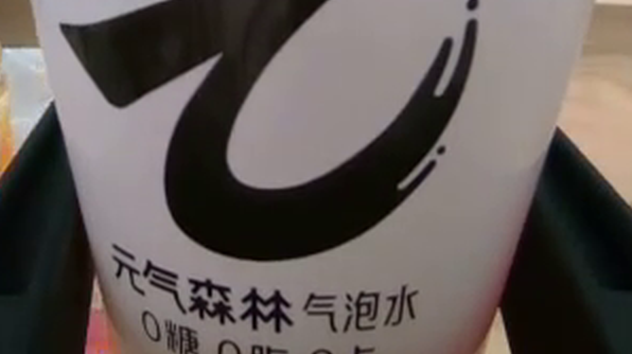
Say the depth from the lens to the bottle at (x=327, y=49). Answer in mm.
63

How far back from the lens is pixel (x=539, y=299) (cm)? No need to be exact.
9

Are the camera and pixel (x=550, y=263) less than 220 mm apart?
Yes.

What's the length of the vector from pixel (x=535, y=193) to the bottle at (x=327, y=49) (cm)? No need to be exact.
5

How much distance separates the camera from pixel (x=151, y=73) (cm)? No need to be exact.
7

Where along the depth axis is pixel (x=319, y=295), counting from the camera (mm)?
78

